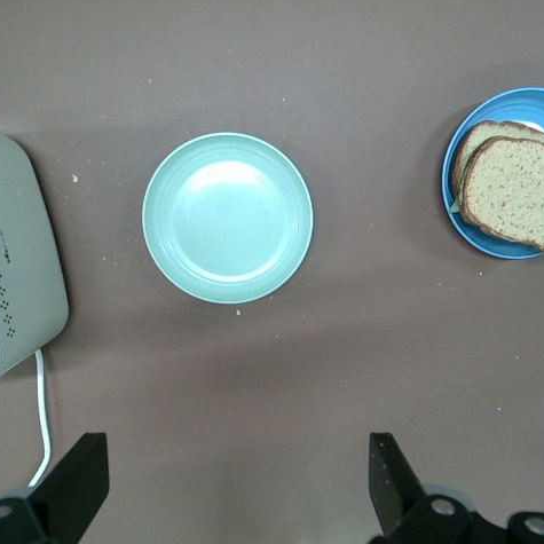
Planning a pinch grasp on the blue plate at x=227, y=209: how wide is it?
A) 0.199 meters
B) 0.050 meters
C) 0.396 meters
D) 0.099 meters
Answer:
A)
